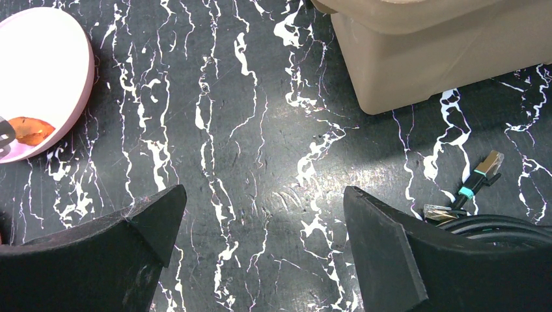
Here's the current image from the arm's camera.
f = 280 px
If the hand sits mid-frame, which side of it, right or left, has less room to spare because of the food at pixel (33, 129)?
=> left
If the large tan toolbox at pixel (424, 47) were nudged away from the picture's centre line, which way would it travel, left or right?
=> right
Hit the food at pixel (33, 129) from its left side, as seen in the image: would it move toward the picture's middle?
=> yes
